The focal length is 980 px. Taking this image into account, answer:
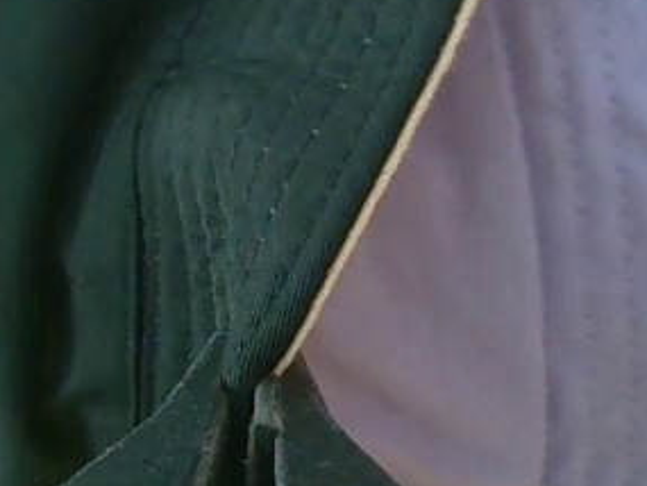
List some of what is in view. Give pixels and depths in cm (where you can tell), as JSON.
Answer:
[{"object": "lavender hat", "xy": [639, 216], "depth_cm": 16.1}, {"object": "black brim", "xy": [253, 57]}]

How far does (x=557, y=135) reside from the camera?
6.38 inches

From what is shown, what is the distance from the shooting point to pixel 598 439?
171 millimetres

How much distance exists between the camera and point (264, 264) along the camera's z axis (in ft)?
0.428

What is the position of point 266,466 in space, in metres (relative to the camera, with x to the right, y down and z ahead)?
(-0.006, 0.022, 0.096)

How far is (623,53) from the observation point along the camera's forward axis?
0.517 feet

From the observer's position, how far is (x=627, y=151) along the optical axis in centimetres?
16.0

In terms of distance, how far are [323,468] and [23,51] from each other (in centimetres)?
10.4

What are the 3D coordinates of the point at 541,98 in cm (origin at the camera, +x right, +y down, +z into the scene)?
(3.6, -2.4, 16.2)

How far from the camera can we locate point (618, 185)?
0.528 ft

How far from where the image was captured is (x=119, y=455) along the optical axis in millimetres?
94

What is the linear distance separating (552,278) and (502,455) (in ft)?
0.107

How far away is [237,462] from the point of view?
0.101 metres
